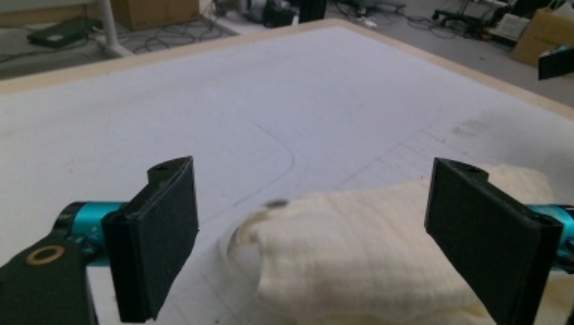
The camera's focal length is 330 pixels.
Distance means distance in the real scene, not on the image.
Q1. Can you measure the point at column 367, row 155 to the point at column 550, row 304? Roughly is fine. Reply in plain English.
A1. roughly 15 cm

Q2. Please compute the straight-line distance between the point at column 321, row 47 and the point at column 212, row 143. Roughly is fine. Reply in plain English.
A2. About 28 cm.

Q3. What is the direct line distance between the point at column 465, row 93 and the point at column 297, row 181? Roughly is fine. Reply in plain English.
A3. Close to 29 cm.

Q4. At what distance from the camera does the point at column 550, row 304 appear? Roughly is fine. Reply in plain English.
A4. It's about 19 cm away.

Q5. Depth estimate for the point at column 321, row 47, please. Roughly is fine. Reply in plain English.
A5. It's roughly 48 cm from the lens.

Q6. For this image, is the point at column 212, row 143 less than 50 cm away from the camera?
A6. yes

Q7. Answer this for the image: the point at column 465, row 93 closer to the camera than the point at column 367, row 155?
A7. no

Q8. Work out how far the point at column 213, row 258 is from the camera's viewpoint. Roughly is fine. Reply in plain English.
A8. Maybe 19 cm.

